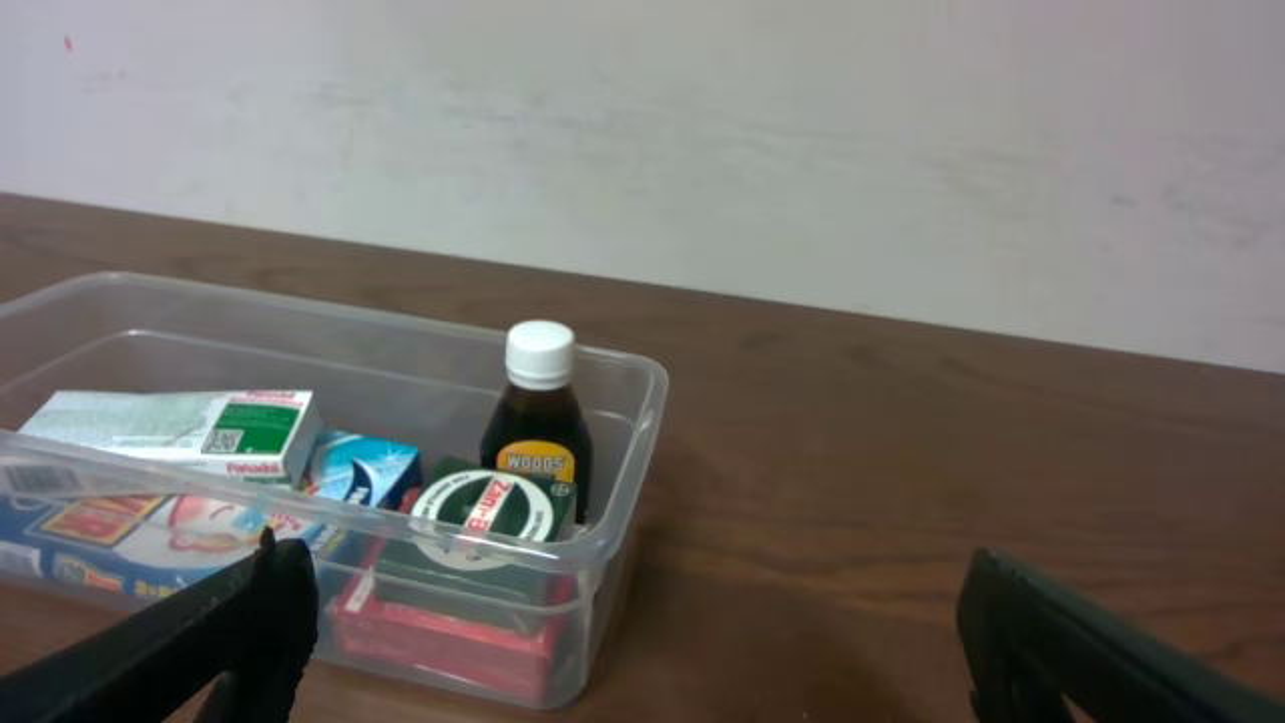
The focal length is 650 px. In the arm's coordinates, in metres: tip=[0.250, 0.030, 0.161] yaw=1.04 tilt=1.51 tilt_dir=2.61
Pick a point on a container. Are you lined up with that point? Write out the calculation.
Container: at (117, 332)
Where the gripper would land, going straight down: below the picture
Error right in the picture ≈ -0.280 m
Error up in the picture ≈ 0.245 m
Picture right, in the arm's axes = (cos(yaw), sin(yaw)) = (cos(1.04), sin(1.04)) = (0.506, 0.862)
Picture up, in the arm's axes = (-sin(yaw), cos(yaw)) = (-0.862, 0.506)
Move = error right · picture right + error up · picture up = -0.280 · (0.506, 0.862) + 0.245 · (-0.862, 0.506) = (-0.353, -0.117) m
Goal = tip + move = (0.250, 0.030) + (-0.353, -0.117) = (-0.103, -0.087) m
Distance to move = √((-0.353)² + (-0.117)²) = 0.372 m
Lined up (within 0.02 m)? 0.372 ≥ 0.02, so no
